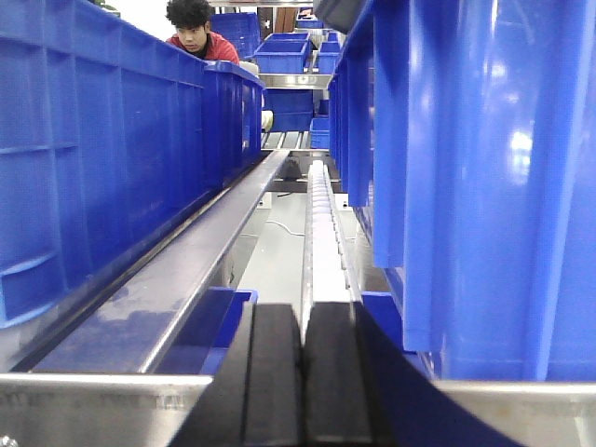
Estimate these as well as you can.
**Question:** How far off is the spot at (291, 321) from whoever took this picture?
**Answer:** 9.9 cm

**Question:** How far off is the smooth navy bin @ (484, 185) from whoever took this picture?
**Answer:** 16.5 cm

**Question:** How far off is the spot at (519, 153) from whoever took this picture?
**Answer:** 16.3 cm

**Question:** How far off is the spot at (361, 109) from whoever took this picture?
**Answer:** 41.8 cm

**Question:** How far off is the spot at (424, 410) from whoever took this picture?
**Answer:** 7.3 cm

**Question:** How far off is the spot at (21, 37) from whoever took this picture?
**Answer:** 20.9 cm

